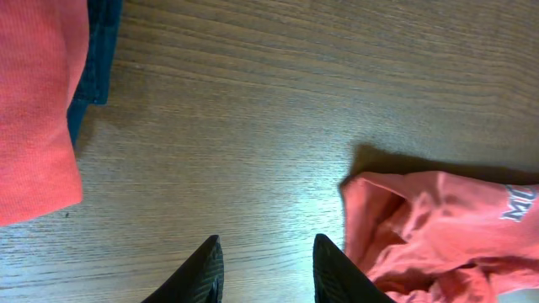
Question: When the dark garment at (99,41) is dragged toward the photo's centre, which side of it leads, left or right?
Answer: Right

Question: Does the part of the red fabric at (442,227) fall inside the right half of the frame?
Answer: Yes

